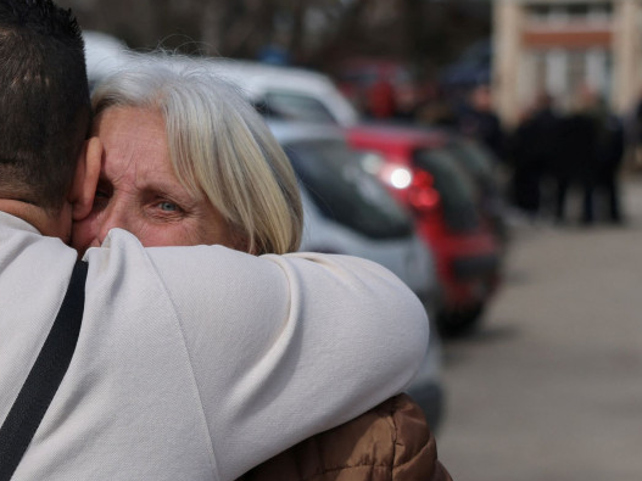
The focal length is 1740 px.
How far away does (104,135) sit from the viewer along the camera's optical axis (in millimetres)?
2239

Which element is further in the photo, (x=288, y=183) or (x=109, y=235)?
(x=288, y=183)

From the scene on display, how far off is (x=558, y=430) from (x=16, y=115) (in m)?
8.94

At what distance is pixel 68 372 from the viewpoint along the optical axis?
170cm

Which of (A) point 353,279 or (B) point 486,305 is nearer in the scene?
(A) point 353,279

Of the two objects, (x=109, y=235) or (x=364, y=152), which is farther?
(x=364, y=152)

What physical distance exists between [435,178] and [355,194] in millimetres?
2368

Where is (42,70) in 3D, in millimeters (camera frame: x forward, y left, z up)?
(1882, 302, 185)

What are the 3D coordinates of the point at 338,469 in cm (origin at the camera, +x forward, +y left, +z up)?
(200, -2, -26)

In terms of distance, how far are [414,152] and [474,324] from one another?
1954 millimetres

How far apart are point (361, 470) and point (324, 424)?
0.11 m

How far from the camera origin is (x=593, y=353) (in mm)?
13891

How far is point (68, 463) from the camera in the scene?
171 cm

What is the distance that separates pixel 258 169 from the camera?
2241mm

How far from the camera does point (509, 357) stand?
44.4 ft

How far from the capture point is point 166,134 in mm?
2216

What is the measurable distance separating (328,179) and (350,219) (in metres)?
0.43

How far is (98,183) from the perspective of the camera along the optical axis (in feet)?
7.21

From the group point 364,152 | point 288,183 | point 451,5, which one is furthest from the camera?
point 451,5

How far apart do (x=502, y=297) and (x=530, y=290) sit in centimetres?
73

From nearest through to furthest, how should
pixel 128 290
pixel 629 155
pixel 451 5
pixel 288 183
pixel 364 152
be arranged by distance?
pixel 128 290
pixel 288 183
pixel 364 152
pixel 629 155
pixel 451 5

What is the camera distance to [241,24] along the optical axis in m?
34.3

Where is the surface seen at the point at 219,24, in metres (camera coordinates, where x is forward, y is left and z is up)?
(33.45, 1.94, 4.12)
